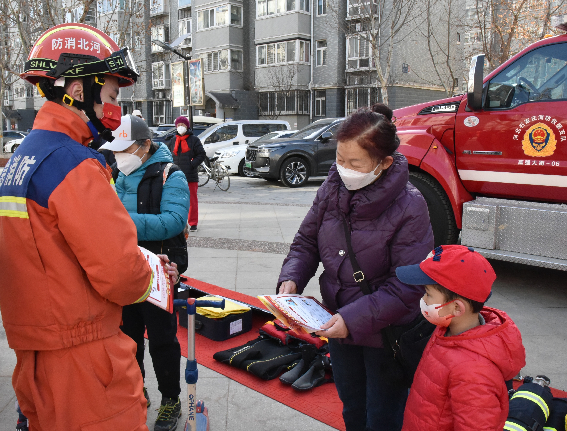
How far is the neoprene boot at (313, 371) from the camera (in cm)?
360.5
